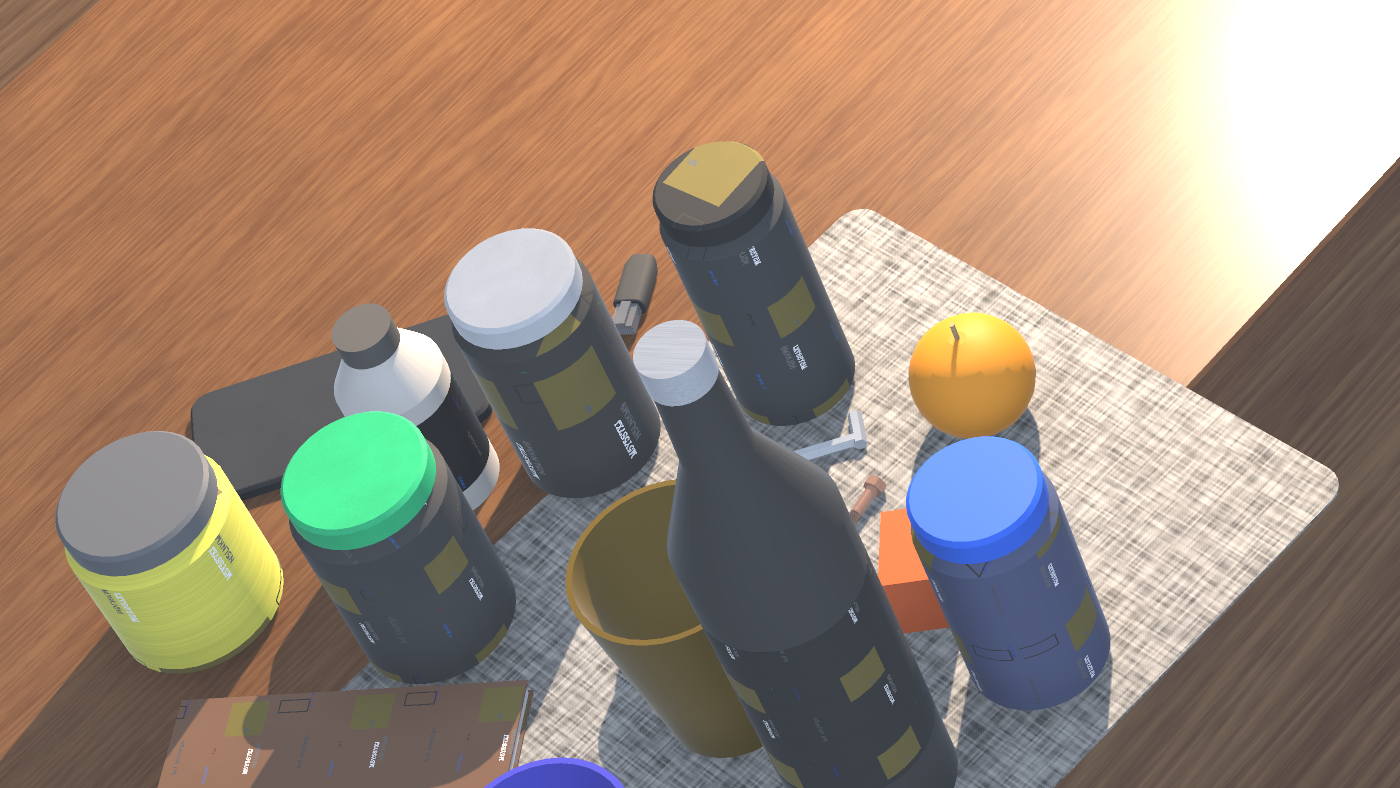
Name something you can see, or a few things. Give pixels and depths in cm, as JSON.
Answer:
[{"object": "hex key", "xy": [840, 442], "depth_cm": 190.4}]

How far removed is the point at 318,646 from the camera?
1.933 m

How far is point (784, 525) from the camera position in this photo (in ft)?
5.285

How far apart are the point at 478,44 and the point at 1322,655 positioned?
0.802 meters

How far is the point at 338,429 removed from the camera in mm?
1848

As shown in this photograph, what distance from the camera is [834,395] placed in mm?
1917

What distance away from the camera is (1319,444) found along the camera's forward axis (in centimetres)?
276.8

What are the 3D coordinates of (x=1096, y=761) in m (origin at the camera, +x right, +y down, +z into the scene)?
(0.264, 0.244, 2.655)

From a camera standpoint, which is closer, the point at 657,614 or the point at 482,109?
the point at 657,614

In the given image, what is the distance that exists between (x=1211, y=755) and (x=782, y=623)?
1.052 m

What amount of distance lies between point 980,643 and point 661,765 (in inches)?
6.81

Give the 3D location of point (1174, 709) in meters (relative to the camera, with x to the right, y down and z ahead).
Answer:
(0.316, 0.210, 2.662)

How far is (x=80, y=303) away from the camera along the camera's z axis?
214.3cm

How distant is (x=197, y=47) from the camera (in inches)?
88.62

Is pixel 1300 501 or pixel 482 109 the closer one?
pixel 1300 501

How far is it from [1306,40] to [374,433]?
1.690 ft

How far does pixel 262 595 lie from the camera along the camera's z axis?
193.6 centimetres

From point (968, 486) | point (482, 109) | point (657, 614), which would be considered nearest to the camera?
point (968, 486)
